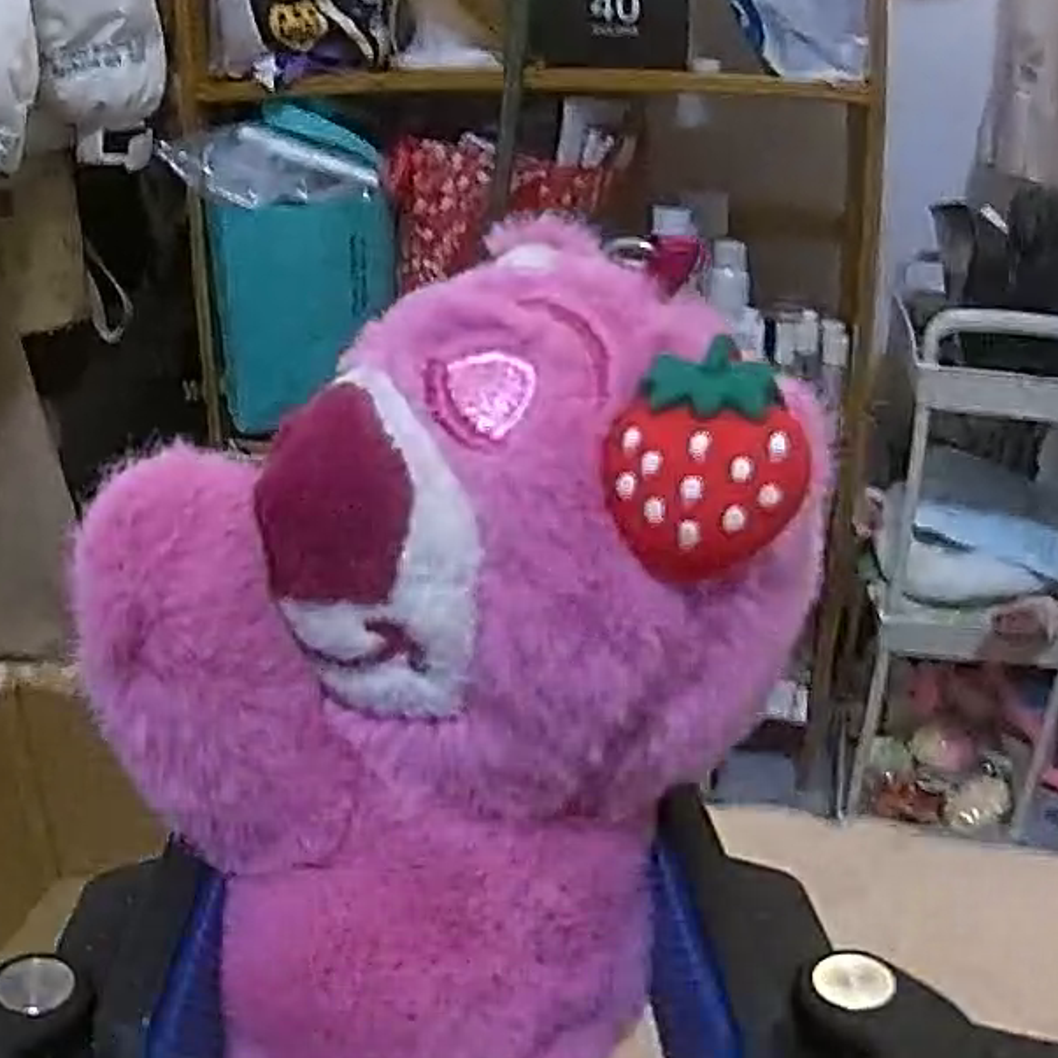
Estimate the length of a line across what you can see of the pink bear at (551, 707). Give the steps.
Physical size: about 5.8 cm
Edge pixels: (133, 782), (784, 666)
Size in the image = sqrt((784 - 133)^2 + (782 - 666)^2) = 661 px
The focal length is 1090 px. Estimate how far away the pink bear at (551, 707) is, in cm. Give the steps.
Depth = focal length * physical size / size in the image = 1090 * 5.8 / 661 = 9.6 cm
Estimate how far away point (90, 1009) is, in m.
0.073
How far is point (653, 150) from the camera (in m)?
1.206
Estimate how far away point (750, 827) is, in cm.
50.1
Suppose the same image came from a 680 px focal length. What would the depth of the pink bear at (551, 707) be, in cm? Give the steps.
Depth = focal length * physical size / size in the image = 680 * 5.8 / 661 = 6.0 cm
